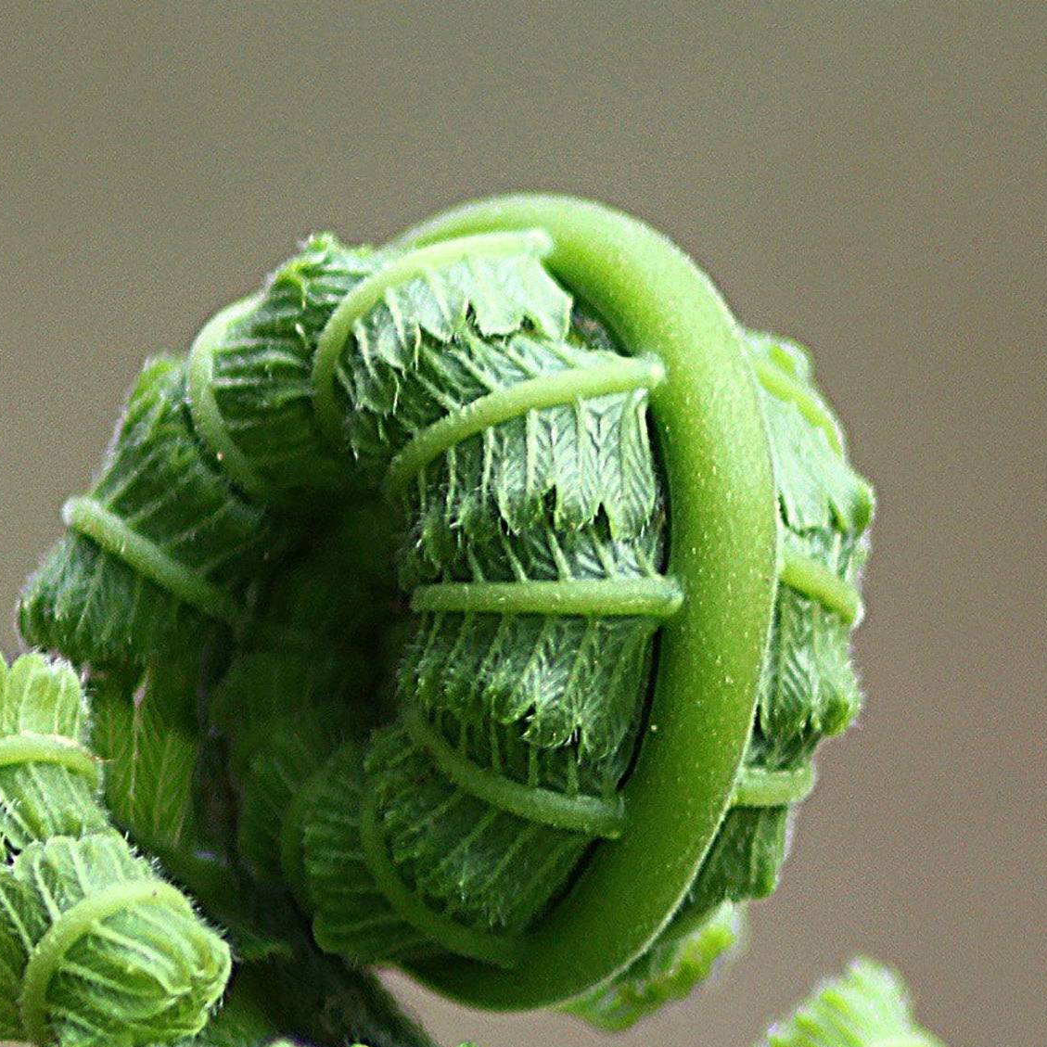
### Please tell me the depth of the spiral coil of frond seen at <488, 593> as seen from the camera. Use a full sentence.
The spiral coil of frond seen at <488, 593> appears at a camera distance of 127 millimetres.

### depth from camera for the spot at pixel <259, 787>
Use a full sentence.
The camera's distance to the spot at pixel <259, 787> comes out to 138 millimetres.

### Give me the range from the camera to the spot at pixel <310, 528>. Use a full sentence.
The camera's distance to the spot at pixel <310, 528> comes out to 139 millimetres.

